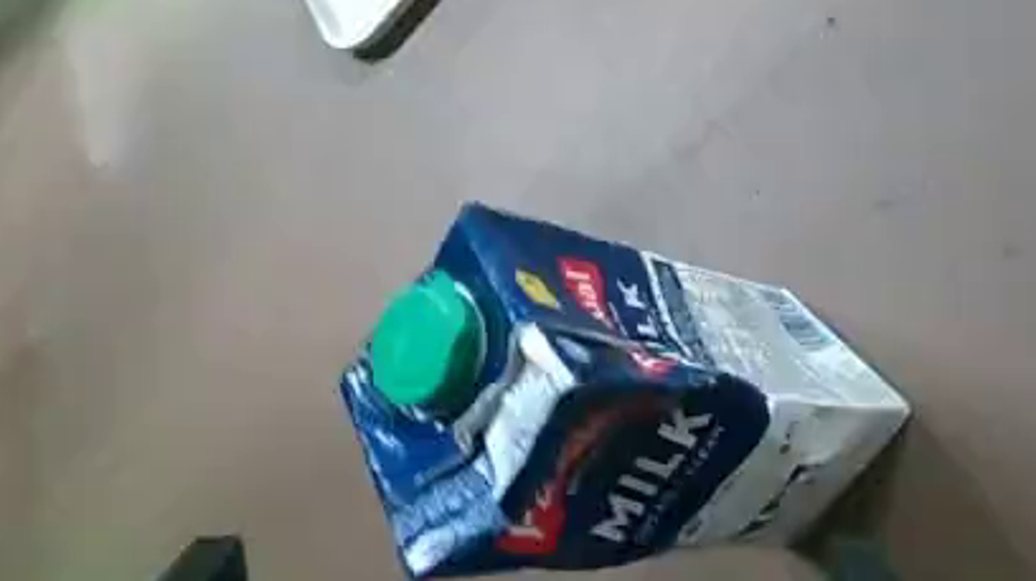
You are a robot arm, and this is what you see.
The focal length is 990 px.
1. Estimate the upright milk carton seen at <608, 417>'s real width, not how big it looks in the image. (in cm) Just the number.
9
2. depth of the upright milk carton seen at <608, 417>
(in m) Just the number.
0.23
